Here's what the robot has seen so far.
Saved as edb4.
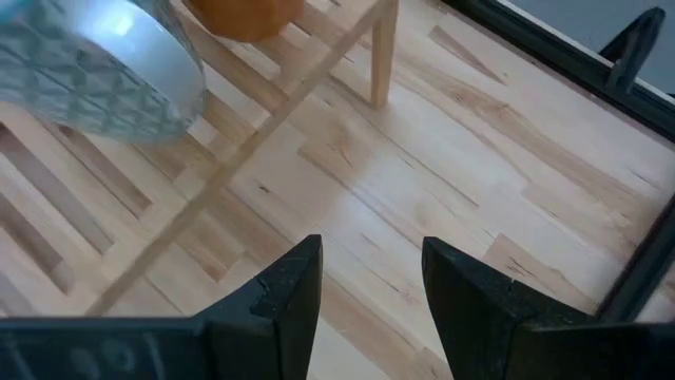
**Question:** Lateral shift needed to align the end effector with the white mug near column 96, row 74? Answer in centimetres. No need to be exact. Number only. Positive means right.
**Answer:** -10

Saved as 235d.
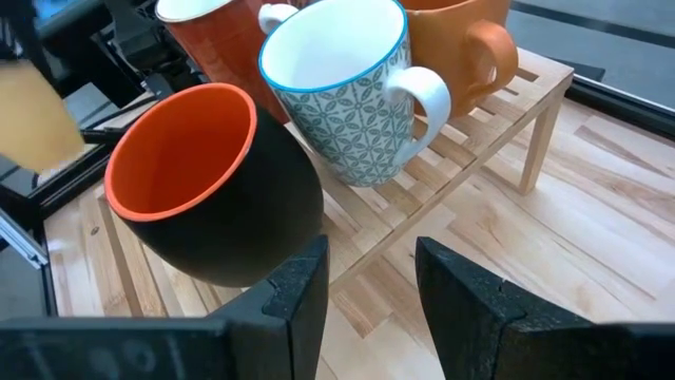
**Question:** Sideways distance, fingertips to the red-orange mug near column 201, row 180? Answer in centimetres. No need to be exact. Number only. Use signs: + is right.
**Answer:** -11

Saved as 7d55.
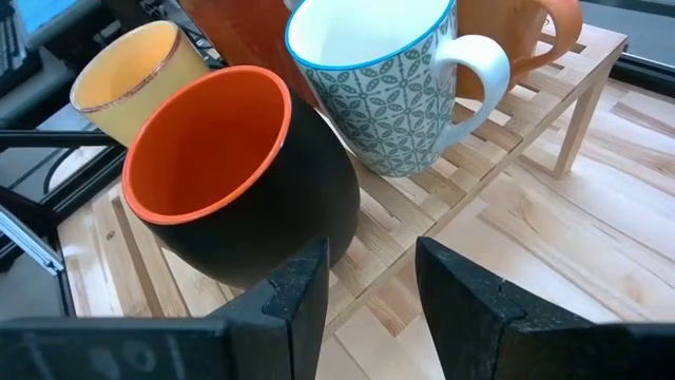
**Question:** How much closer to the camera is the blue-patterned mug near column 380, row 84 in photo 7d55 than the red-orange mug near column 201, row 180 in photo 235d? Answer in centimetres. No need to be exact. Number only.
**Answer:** 7

